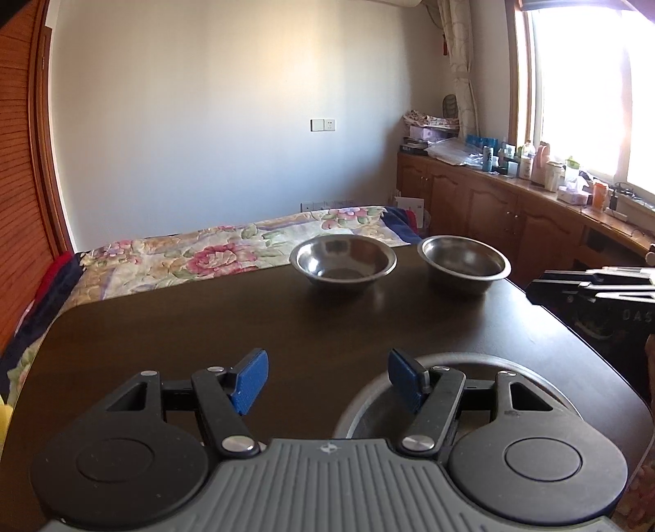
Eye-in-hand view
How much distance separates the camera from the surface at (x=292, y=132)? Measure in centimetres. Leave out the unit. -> 182.0
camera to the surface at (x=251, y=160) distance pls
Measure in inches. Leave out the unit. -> 72.1
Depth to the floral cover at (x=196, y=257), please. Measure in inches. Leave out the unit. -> 42.1
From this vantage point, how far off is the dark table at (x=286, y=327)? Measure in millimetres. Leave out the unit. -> 323
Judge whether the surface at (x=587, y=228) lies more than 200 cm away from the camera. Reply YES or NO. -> NO.
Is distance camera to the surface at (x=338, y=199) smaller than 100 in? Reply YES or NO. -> YES.
